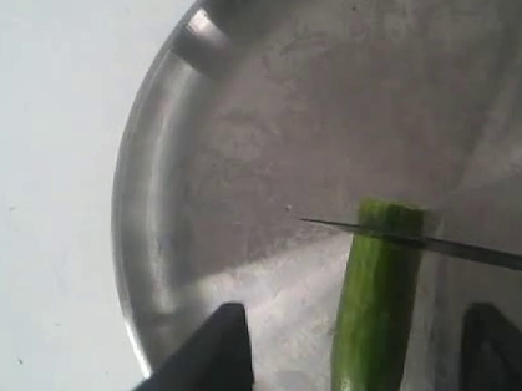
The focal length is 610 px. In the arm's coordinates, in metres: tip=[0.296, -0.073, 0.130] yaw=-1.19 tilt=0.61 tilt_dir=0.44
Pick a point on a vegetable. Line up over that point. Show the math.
Vegetable: pixel (375, 310)
Going straight down, the gripper lands at: (363, 346)
Offset right in the image ≈ 0.004 m
Offset up in the image ≈ 0.012 m
Image right, in the arm's axes = (cos(yaw), sin(yaw)) = (cos(-1.19), sin(-1.19)) = (0.372, -0.928)
Image up, in the arm's axes = (-sin(yaw), cos(yaw)) = (0.928, 0.372)
Move = offset right × image right + offset up × image up = 0.004 × (0.372, -0.928) + 0.012 × (0.928, 0.372) = (0.013, 0.001) m
New position = tip + move = (0.296, -0.073) + (0.013, 0.001) = (0.309, -0.072) m
Distance to move = √(0.013² + 0.001²) = 0.013 m
Lined up before moving (within 0.02 m)? 0.013 < 0.02, so yes
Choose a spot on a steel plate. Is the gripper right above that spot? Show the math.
Steel plate: pixel (324, 74)
Going straight down, the gripper lands at: (363, 346)
Offset right in the image ≈ -0.016 m
Offset up in the image ≈ 0.112 m
Image right, in the arm's axes = (cos(yaw), sin(yaw)) = (cos(-1.19), sin(-1.19)) = (0.372, -0.928)
Image up, in the arm's axes = (-sin(yaw), cos(yaw)) = (0.928, 0.372)
Move = offset right × image right + offset up × image up = -0.016 × (0.372, -0.928) + 0.112 × (0.928, 0.372) = (0.098, 0.057) m
New position = tip + move = (0.296, -0.073) + (0.098, 0.057) = (0.394, -0.016) m
Distance to move = √(0.098² + 0.057²) = 0.113 m
Lined up (within 0.02 m)? 0.113 ≥ 0.02, so no
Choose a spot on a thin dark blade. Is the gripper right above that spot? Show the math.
Thin dark blade: pixel (512, 262)
Going straight down, the gripper lands at: (363, 346)
Offset right in the image ≈ 0.057 m
Offset up in the image ≈ 0.032 m
Image right, in the arm's axes = (cos(yaw), sin(yaw)) = (cos(-1.19), sin(-1.19)) = (0.372, -0.928)
Image up, in the arm's axes = (-sin(yaw), cos(yaw)) = (0.928, 0.372)
Move = offset right × image right + offset up × image up = 0.057 × (0.372, -0.928) + 0.032 × (0.928, 0.372) = (0.051, -0.041) m
New position = tip + move = (0.296, -0.073) + (0.051, -0.041) = (0.347, -0.114) m
Distance to move = √(0.051² + (-0.041)²) = 0.065 m
Lined up (within 0.02 m)? 0.065 ≥ 0.02, so no
